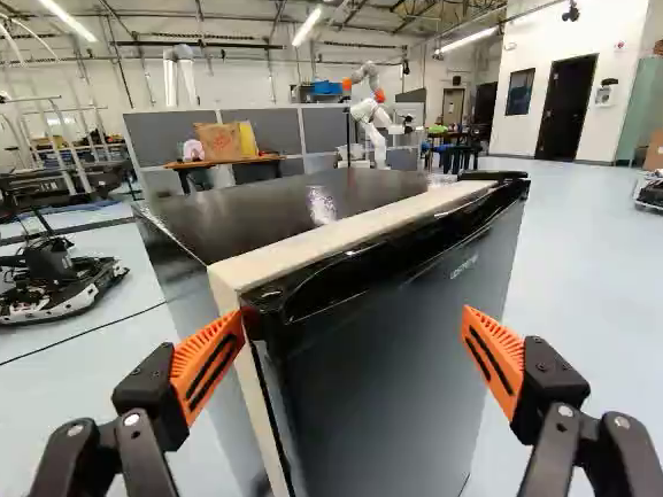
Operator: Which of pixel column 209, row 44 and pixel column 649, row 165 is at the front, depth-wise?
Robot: pixel column 649, row 165
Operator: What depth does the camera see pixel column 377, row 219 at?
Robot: around 10.4 inches
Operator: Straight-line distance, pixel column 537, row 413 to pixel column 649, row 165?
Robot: around 270.0 inches
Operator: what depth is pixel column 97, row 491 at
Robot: around 3.8 inches
